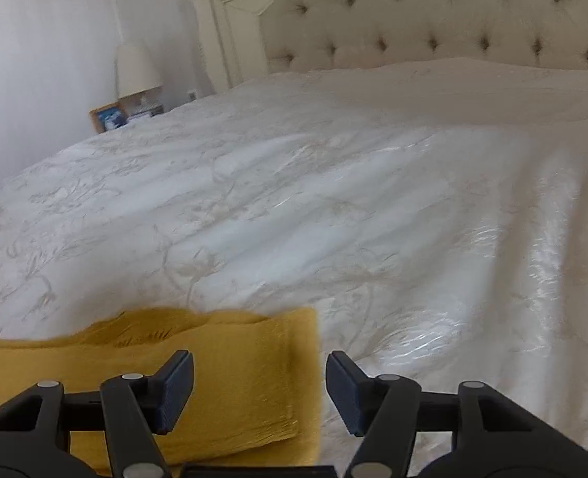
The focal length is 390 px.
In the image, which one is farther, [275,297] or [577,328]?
[275,297]

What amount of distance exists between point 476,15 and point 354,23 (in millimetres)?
366

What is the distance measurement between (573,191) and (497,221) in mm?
112

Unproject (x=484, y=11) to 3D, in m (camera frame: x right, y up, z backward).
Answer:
(0.528, 0.625, -0.829)

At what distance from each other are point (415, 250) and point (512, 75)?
0.623 m

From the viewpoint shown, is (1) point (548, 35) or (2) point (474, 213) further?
(1) point (548, 35)

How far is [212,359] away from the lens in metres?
0.200

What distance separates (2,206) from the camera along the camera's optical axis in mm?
549

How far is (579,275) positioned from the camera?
0.712ft

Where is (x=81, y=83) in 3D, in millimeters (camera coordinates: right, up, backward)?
(-912, 711, -1425)

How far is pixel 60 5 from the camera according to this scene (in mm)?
1247

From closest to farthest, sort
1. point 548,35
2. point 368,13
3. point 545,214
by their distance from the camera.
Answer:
point 545,214
point 548,35
point 368,13

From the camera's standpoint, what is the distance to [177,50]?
1475 mm

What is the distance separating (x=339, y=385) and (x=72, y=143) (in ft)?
5.581

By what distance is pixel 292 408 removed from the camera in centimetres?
16.9

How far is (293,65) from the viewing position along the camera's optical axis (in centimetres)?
119.3

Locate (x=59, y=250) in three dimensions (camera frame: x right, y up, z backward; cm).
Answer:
(-24.8, -0.8, -35.8)

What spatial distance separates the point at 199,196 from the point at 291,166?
0.108 m

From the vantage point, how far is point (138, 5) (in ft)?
4.718

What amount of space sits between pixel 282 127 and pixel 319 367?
1.537 feet

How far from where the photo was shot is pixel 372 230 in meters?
0.313

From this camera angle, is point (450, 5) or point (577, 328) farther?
point (450, 5)

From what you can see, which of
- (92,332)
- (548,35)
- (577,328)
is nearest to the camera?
(577,328)
